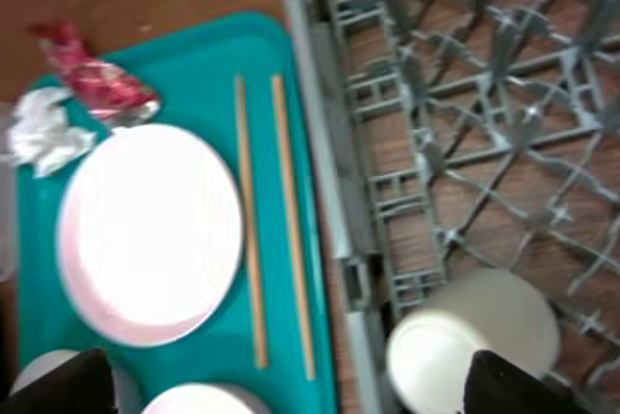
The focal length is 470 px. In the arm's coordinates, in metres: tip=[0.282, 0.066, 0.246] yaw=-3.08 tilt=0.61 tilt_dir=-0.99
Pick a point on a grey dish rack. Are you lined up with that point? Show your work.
Grey dish rack: at (552, 74)
Going straight down, the gripper lands at: (404, 284)
Offset right in the picture ≈ 0.099 m
Offset up in the picture ≈ 0.140 m
Picture right, in the arm's axes = (cos(yaw), sin(yaw)) = (cos(-3.08), sin(-3.08)) = (-0.998, -0.062)
Picture up, in the arm's axes = (-sin(yaw), cos(yaw)) = (0.062, -0.998)
Move = offset right × picture right + offset up × picture up = 0.099 × (-0.998, -0.062) + 0.140 × (0.062, -0.998) = (-0.090, -0.146) m
New position = tip + move = (0.282, 0.066) + (-0.090, -0.146) = (0.192, -0.080) m
Distance to move = √((-0.090)² + (-0.146)²) = 0.172 m
Lined up (within 0.02 m)? 0.172 ≥ 0.02, so no
